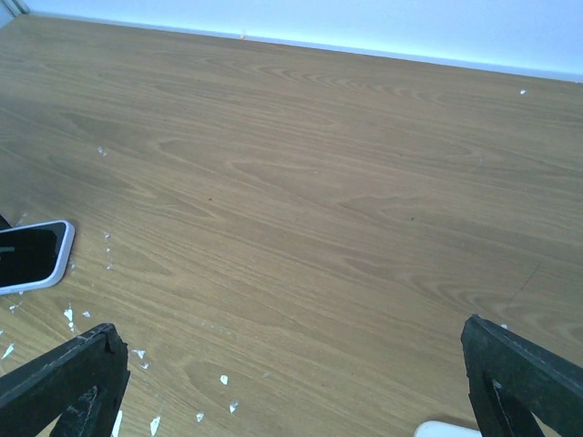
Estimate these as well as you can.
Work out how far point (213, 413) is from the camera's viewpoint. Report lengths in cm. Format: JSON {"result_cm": 27.2}
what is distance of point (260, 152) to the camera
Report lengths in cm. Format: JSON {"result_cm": 41.1}
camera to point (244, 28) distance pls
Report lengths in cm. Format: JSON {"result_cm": 56.8}
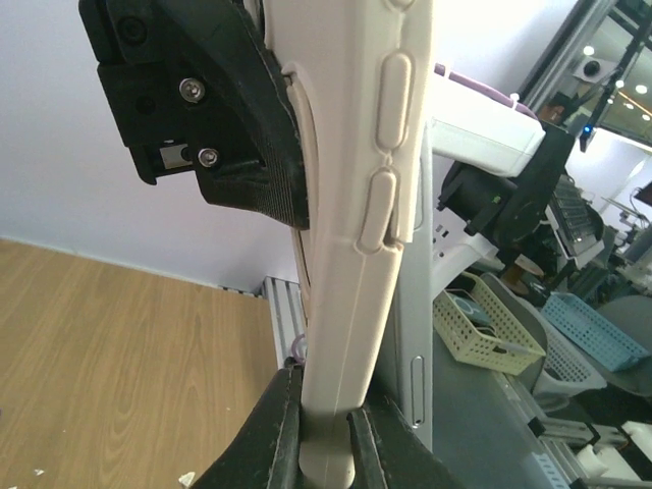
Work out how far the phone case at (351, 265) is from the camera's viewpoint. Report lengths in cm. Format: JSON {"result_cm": 6.2}
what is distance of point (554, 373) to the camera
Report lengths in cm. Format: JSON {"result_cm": 107.0}
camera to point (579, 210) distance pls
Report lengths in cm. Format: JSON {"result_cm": 80.2}
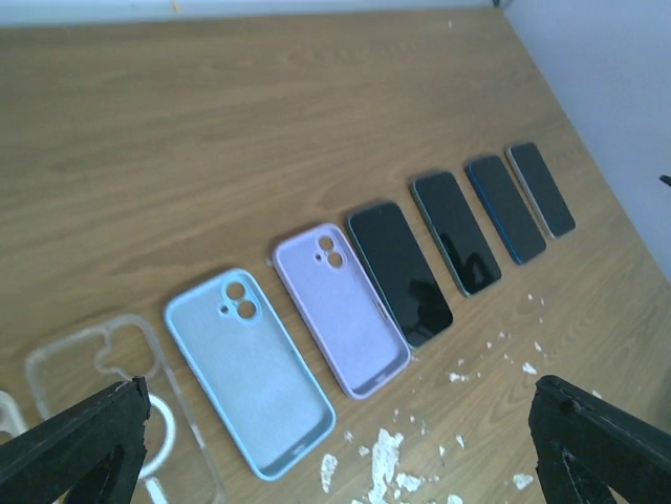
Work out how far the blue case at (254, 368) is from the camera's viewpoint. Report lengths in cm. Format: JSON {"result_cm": 32.1}
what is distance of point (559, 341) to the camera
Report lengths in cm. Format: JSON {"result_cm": 50.8}
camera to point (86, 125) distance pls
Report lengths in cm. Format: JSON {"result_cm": 32.5}
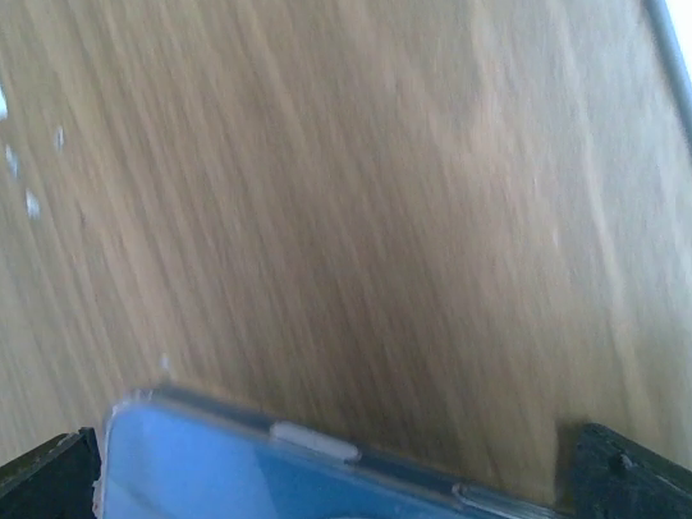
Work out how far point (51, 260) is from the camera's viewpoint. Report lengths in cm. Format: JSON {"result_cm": 12.9}
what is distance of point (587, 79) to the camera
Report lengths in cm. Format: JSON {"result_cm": 9.0}
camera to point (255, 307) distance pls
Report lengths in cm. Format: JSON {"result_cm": 11.3}
